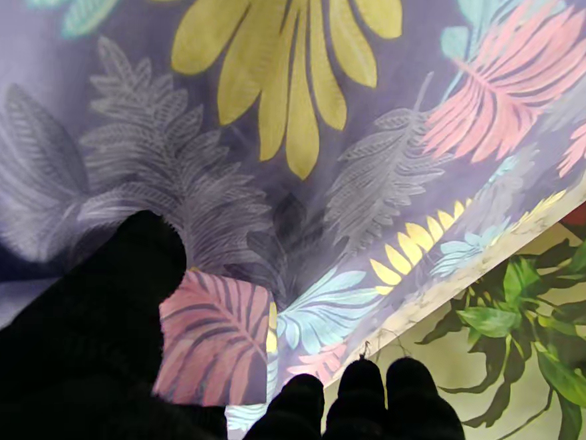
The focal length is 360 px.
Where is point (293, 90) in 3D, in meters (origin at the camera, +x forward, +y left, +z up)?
(0.111, 0.000, 0.039)

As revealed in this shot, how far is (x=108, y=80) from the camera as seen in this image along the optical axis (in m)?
0.082

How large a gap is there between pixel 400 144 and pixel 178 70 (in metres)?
0.095

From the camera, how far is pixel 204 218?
0.412 ft

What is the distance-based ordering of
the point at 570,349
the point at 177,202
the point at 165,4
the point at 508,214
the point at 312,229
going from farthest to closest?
the point at 570,349 → the point at 508,214 → the point at 312,229 → the point at 177,202 → the point at 165,4

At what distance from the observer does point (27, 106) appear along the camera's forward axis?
0.251 ft

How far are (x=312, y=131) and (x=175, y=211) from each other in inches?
2.08

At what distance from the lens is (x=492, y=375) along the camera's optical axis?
0.558 meters

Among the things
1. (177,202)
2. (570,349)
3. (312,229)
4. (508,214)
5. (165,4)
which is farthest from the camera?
(570,349)

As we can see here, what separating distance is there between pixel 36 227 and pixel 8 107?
0.033 metres

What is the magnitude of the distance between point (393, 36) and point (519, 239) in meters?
0.358

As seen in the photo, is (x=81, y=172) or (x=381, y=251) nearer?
(x=81, y=172)

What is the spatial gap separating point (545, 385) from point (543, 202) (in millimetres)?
357

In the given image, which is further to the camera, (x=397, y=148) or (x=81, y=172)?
(x=397, y=148)

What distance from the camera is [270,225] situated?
0.145m

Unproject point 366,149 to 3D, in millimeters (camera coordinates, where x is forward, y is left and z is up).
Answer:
(144, -28, 27)

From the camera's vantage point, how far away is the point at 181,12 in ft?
0.267

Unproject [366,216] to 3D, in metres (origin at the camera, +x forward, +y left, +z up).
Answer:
(0.173, -0.034, 0.002)

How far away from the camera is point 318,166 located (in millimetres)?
136

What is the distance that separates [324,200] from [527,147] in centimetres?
15.7

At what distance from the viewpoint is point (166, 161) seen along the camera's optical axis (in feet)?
0.339

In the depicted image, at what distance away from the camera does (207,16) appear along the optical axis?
85 mm

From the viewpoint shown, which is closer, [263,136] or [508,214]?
[263,136]
